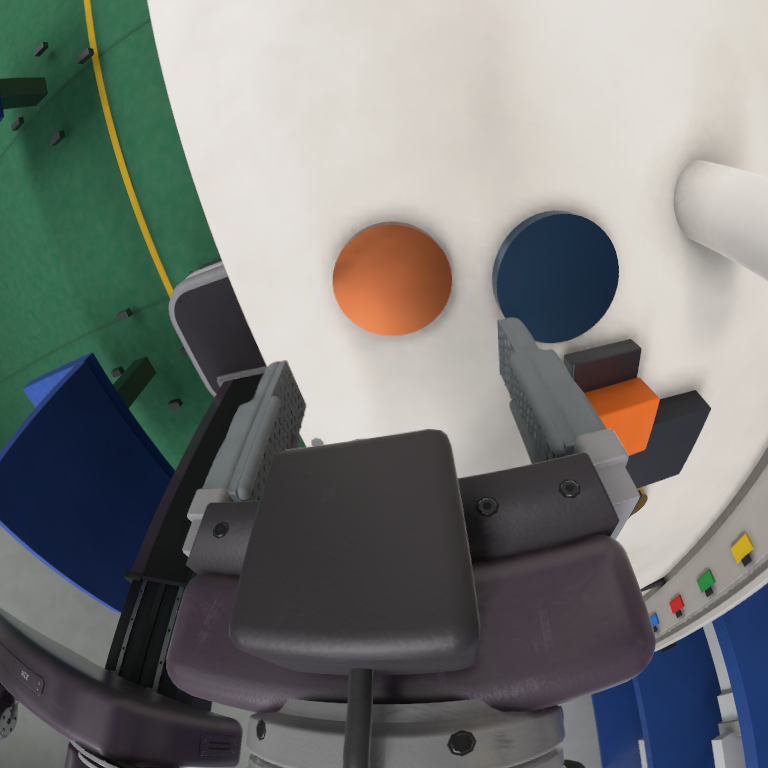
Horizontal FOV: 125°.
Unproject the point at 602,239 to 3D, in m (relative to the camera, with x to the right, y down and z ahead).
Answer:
(0.146, -0.097, 0.190)

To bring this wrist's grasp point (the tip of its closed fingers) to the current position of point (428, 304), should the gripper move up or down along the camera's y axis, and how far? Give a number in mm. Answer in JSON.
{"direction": "up", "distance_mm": 43}

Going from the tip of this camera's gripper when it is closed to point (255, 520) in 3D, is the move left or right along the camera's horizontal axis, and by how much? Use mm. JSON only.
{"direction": "left", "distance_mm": 24}

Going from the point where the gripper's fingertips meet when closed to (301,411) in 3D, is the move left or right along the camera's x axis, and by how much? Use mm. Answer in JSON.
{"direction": "left", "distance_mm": 44}

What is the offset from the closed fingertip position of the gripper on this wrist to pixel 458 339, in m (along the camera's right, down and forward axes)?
(0.050, -0.024, 0.095)

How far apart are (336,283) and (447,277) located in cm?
7.0

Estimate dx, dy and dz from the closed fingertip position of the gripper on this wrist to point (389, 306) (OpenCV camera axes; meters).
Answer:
(-0.001, -0.042, 0.067)

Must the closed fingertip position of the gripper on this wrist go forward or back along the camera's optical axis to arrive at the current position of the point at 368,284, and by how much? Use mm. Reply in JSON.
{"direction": "forward", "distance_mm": 58}

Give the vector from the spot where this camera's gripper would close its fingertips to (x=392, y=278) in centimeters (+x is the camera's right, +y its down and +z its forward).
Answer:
(0.0, -5.7, 5.5)

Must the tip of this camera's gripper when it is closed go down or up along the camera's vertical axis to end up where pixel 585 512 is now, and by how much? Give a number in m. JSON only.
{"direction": "down", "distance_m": 0.034}

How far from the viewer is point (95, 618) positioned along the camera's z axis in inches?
104.08

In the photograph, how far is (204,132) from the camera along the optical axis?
161 mm

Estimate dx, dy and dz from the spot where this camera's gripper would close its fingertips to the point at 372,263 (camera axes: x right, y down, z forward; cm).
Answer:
(-1.2, -6.6, 5.0)

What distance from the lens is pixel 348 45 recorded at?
0.134m

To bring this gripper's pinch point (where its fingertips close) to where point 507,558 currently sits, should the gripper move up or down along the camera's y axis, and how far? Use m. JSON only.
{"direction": "down", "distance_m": 0.041}

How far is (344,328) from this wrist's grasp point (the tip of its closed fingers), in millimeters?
101

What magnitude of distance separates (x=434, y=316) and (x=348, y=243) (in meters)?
0.074

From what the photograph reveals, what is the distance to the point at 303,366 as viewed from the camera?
268 millimetres

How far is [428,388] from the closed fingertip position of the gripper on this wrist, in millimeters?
126

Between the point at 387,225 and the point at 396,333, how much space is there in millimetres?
74
